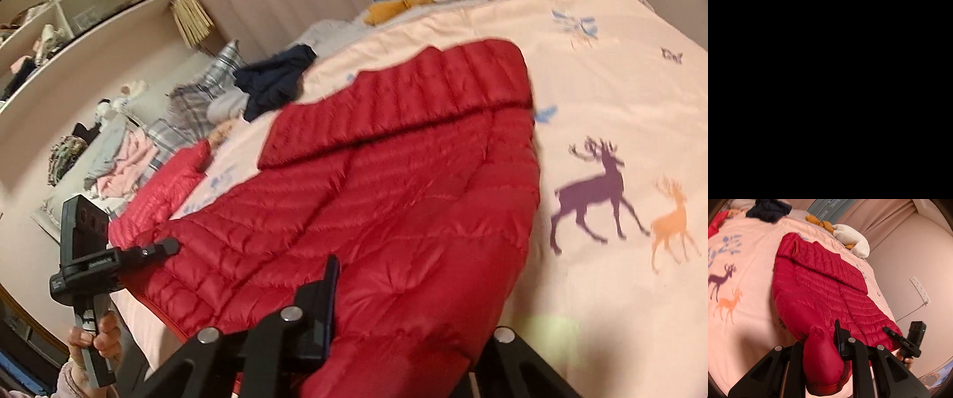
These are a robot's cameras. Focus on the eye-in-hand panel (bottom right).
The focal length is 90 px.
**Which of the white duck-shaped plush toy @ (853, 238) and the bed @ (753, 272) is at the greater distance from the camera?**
Measured from the camera, the farther of the white duck-shaped plush toy @ (853, 238) and the bed @ (753, 272) is the white duck-shaped plush toy.

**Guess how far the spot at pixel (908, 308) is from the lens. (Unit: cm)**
The spot at pixel (908, 308) sits 86.3 cm from the camera.

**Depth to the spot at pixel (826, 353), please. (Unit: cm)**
From the look of it, the spot at pixel (826, 353) is 6.2 cm from the camera.

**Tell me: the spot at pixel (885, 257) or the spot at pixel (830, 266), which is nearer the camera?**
Of the spot at pixel (885, 257) and the spot at pixel (830, 266), the camera is closer to the spot at pixel (830, 266).

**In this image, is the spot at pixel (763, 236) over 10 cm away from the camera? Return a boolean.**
True

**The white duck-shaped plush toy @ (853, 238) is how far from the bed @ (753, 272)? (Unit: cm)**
The white duck-shaped plush toy @ (853, 238) lies at a distance from the bed @ (753, 272) of about 89.3 cm.

